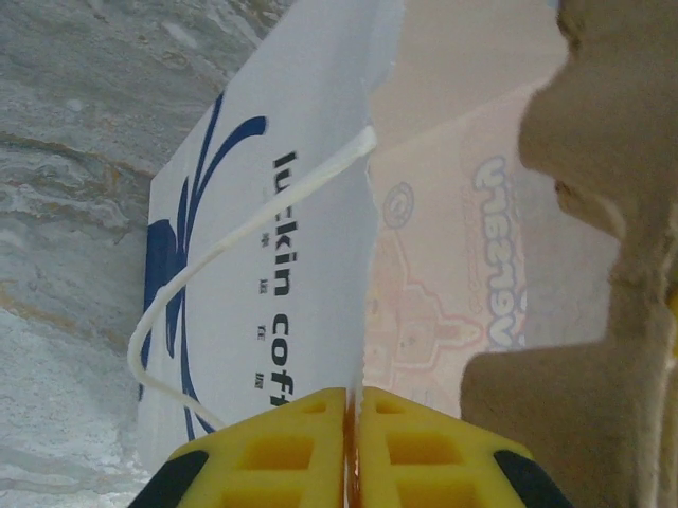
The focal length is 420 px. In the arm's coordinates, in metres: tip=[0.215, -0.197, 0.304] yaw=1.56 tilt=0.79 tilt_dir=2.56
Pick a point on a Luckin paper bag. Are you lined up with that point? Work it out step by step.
Luckin paper bag: pixel (262, 332)
Spot straight below the gripper: (285, 389)
Gap right in the picture ≈ -0.004 m
Gap up in the picture ≈ 0.017 m
Picture right, in the arm's axes = (cos(yaw), sin(yaw)) = (cos(1.56), sin(1.56)) = (0.011, 1.000)
Picture up, in the arm's axes = (-sin(yaw), cos(yaw)) = (-1.000, 0.011)
Move = gap right × picture right + gap up × picture up = -0.004 × (0.011, 1.000) + 0.017 × (-1.000, 0.011) = (-0.017, -0.004) m
Goal = tip + move = (0.215, -0.197) + (-0.017, -0.004) = (0.198, -0.201) m
Distance to move = √((-0.017)² + (-0.004)²) = 0.017 m
Lined up (within 0.02 m)? 0.017 < 0.02, so yes
